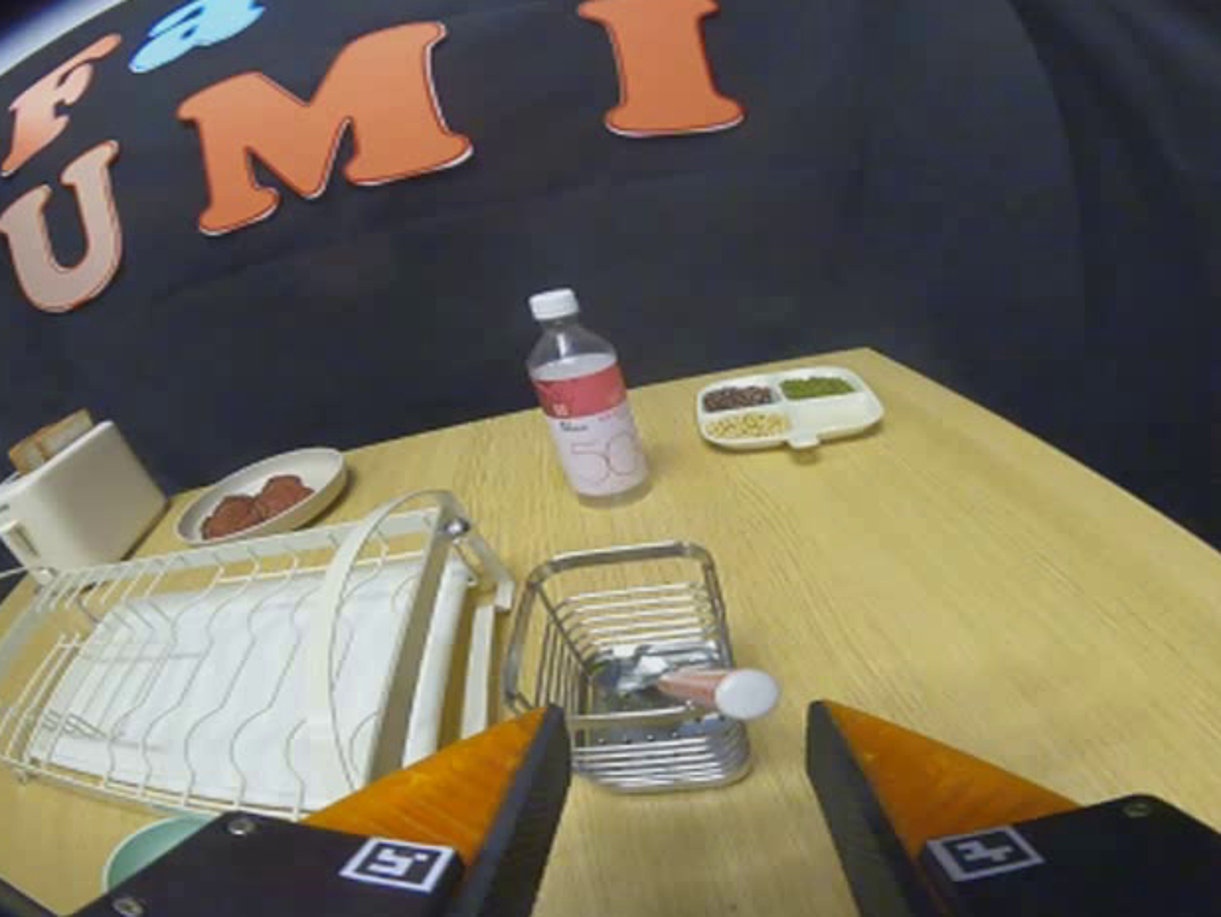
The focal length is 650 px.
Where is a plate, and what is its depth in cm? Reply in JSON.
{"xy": [822, 417], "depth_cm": 52.8}
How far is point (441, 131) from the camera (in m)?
0.558
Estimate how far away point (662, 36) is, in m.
0.525
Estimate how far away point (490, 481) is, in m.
0.555
